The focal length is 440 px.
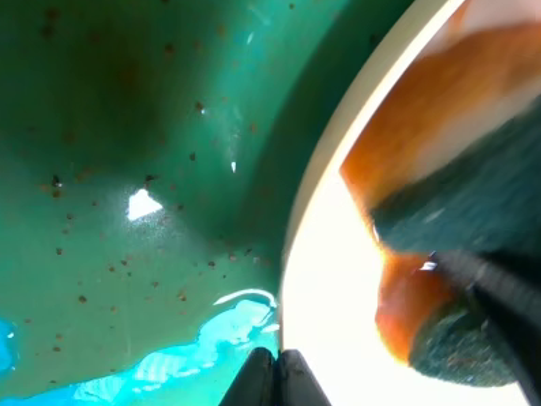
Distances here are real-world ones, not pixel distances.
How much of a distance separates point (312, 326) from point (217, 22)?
0.081 meters

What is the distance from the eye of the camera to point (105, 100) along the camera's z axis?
78 millimetres

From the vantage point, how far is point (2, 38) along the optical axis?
68 millimetres

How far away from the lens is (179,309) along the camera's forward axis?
0.114 m

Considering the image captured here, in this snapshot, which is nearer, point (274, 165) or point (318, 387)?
point (318, 387)

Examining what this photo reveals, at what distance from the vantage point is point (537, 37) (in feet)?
0.274

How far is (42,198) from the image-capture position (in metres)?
0.086

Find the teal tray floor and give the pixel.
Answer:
[42,170]

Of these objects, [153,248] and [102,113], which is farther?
[153,248]

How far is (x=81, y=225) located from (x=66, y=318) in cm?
2.9

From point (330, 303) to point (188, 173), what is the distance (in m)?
0.053

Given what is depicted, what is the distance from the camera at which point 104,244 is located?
3.78 inches

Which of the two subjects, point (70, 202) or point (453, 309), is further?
point (453, 309)

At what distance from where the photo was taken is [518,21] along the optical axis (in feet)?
0.280

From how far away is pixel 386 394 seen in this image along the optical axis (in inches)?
5.92

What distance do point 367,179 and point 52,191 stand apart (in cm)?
6.1

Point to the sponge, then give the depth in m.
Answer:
(492, 199), 0.083 m

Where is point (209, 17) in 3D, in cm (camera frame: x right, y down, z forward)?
(-1.0, -3.1, 7.4)

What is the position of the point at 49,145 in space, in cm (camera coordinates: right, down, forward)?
(-4.0, -1.0, 8.0)
